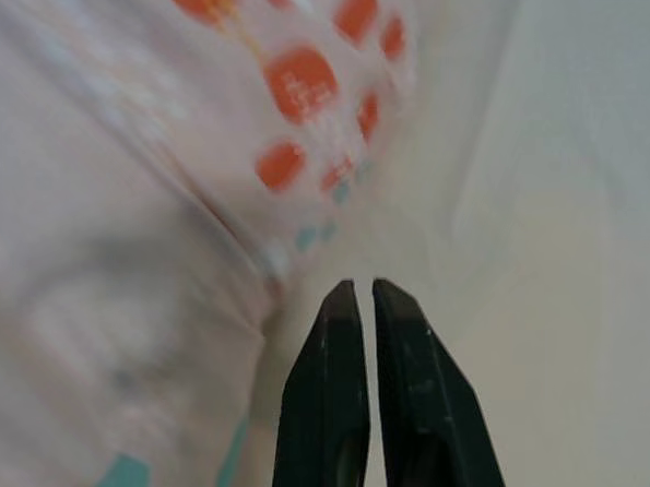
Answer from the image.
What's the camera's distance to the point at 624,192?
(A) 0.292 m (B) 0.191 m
A
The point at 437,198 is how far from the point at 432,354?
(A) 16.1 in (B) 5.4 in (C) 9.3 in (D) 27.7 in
C
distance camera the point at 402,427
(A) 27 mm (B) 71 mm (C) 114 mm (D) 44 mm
B
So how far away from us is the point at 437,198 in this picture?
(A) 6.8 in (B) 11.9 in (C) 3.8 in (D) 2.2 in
B
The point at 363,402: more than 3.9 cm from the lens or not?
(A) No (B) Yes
B
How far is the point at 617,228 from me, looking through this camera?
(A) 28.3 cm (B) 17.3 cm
A
